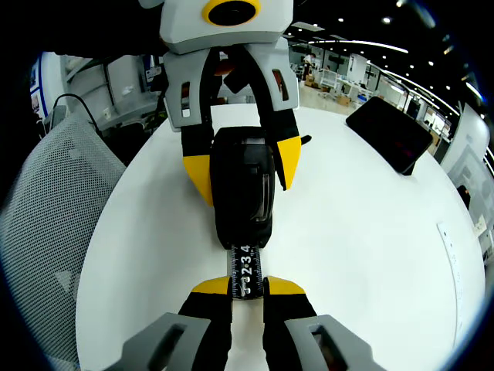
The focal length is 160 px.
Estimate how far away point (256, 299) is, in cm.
11.3
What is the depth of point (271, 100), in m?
0.105
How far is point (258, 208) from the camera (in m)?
0.110
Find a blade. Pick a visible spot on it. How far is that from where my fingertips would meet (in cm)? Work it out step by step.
Where the fingertips would meet: pixel (253, 271), depth: about 12.5 cm
Blade: pixel (247, 271), depth: about 11.9 cm
Forward = object depth - fingertip depth = 11.9 - 12.5 = -0.6 cm
Right of the fingertips: about -0.5 cm
Down from the fingertips: about -0.3 cm
Total distance = sqrt(forward^2 + right^2 + down^2) = sqrt((-0.6)^2 + (-0.5)^2 + (-0.3)^2) = 0.8 cm
